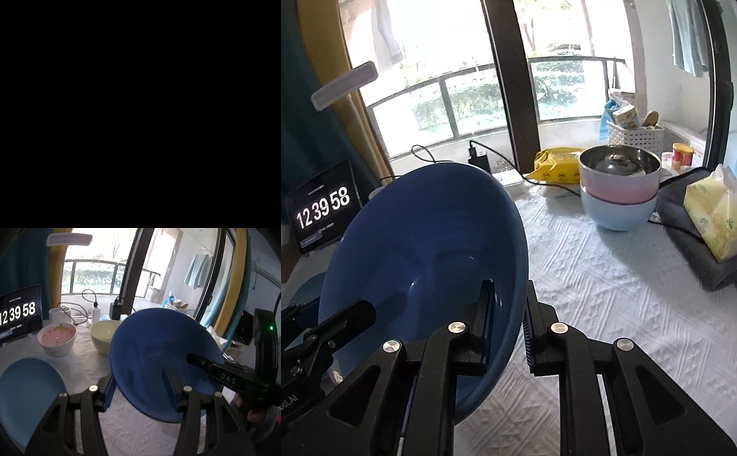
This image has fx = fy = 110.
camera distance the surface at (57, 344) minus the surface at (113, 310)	-13.6 cm
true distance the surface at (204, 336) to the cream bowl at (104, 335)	28.3 cm
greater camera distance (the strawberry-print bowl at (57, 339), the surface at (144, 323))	the strawberry-print bowl at (57, 339)
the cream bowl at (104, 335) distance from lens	33.2 cm
